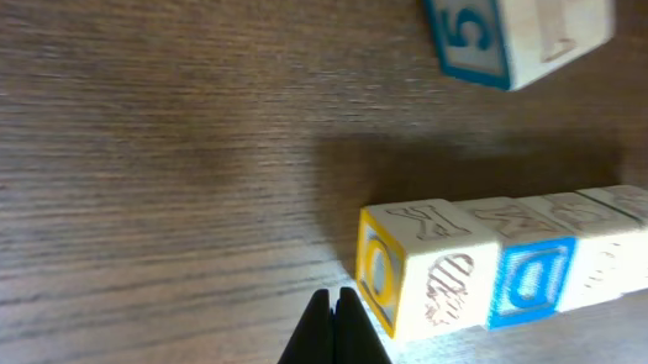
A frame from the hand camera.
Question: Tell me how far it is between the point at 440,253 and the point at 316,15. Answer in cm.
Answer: 7.0 centimetres

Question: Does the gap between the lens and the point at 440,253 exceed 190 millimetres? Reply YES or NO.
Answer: NO

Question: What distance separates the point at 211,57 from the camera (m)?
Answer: 0.099 metres

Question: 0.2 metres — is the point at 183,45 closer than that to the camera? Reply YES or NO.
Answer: YES

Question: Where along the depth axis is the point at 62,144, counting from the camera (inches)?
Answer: 3.8 inches

